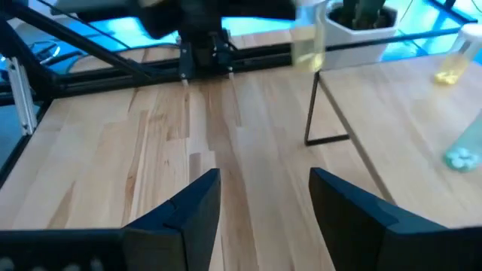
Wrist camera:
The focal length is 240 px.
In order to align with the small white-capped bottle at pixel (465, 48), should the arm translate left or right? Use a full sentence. In the photo, the small white-capped bottle at pixel (465, 48) is found to the right of the gripper.
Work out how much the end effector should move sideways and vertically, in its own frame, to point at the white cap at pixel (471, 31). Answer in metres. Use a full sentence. Aligning the claw with the white cap at pixel (471, 31) in gripper coordinates takes 0.213 m right and 0.068 m up.
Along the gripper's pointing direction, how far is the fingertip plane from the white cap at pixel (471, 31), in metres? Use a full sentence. The forward offset of the white cap at pixel (471, 31) from the gripper's fingertips along the gripper's axis is 0.168 m.
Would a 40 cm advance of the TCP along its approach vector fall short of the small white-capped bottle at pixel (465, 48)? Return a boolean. false
